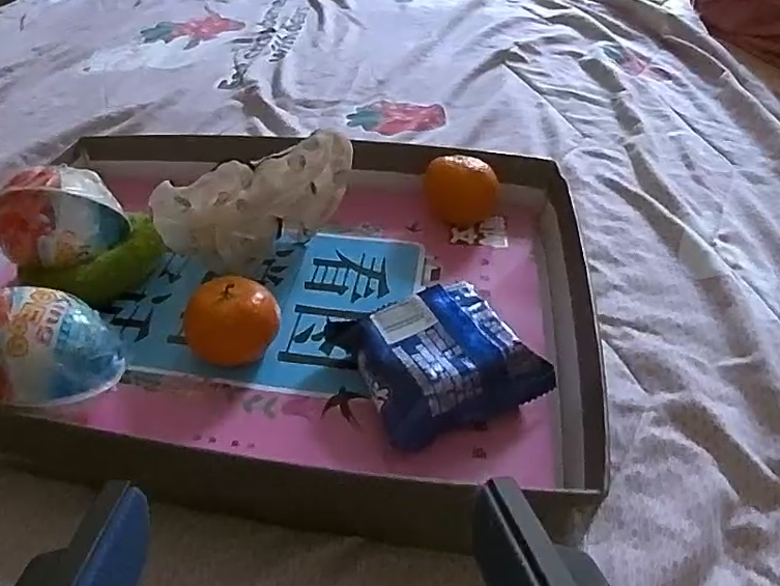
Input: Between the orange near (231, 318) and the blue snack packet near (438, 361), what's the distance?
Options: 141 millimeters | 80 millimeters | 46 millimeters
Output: 80 millimeters
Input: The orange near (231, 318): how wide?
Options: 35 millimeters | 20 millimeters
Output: 35 millimeters
